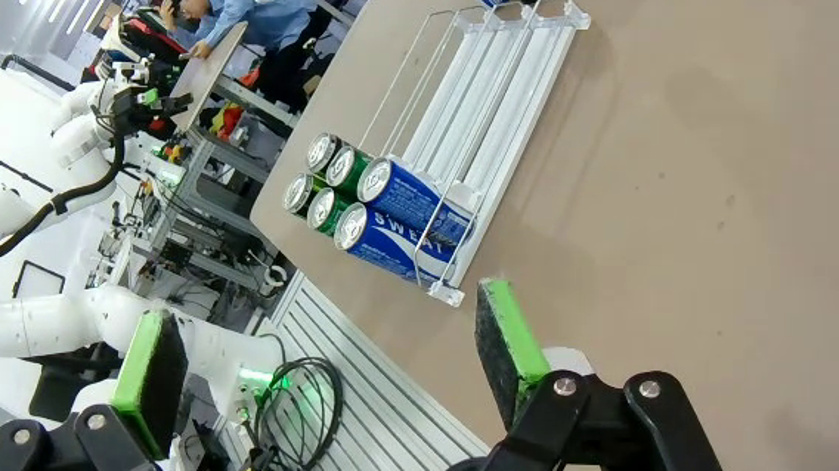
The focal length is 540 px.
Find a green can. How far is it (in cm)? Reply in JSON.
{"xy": [344, 170], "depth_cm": 61.4}
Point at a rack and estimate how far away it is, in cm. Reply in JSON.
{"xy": [460, 133], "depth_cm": 70.2}
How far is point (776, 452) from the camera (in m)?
0.248
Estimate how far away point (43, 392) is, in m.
2.459
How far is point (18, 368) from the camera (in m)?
3.043
